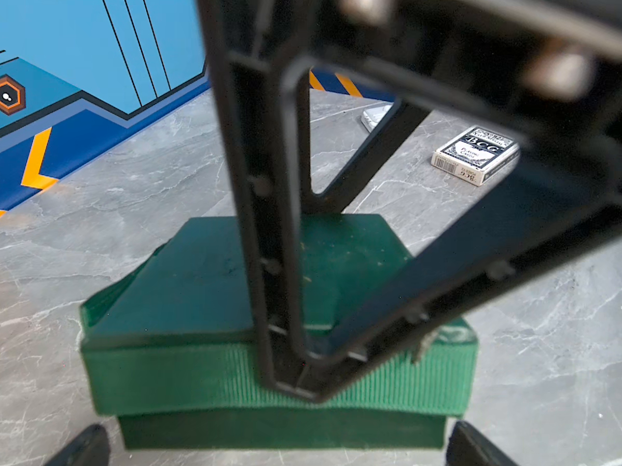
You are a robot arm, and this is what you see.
Please report the left/right offset of the box near [479, 151] from the gripper. Answer in inches. Use signs: + is right. 9.6
How much approach distance remains between the fingertips and the box near [479, 151] (inches)? 14.5
